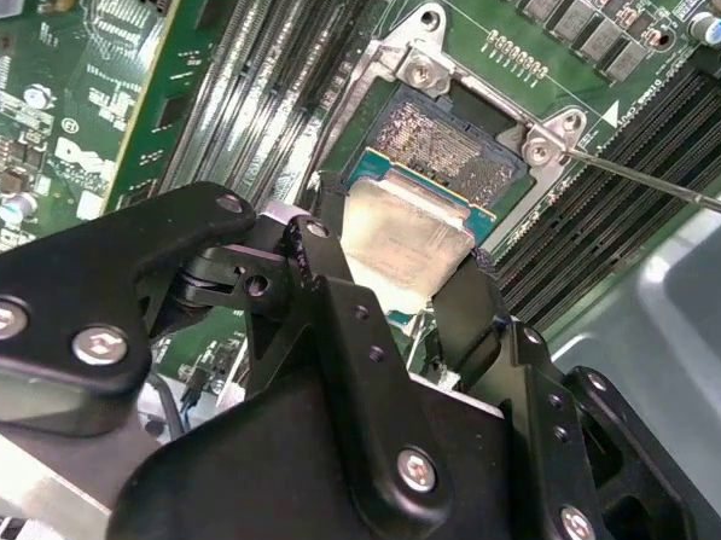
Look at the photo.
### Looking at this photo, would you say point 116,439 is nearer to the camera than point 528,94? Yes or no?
Yes.

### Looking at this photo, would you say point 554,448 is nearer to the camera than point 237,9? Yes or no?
Yes.

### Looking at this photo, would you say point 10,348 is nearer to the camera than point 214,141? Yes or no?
Yes.

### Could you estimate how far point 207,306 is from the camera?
10.0 cm.

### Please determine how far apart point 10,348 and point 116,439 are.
1.6 cm.

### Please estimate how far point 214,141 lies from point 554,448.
13.3 cm.

